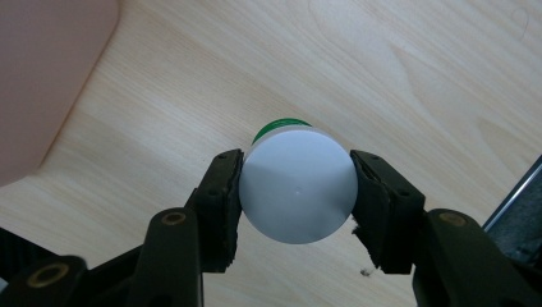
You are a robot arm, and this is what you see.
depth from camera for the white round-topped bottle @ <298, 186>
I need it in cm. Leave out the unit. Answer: 8.7
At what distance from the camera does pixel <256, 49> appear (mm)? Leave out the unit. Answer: 185
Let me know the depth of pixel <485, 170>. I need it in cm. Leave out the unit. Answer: 20.7
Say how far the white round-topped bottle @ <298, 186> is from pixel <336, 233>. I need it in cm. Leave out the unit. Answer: 14.2
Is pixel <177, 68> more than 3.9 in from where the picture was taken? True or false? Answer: true
